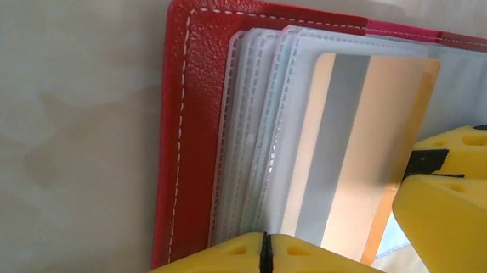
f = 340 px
<question>Should the TCP slide left or right to align with the red cover @ (203,20)?</question>
<answer>Left.</answer>
<question>Camera-to-red cover @ (203,20) range? Round it. Say it as you would aloud.</question>
<answer>Seven centimetres.</answer>
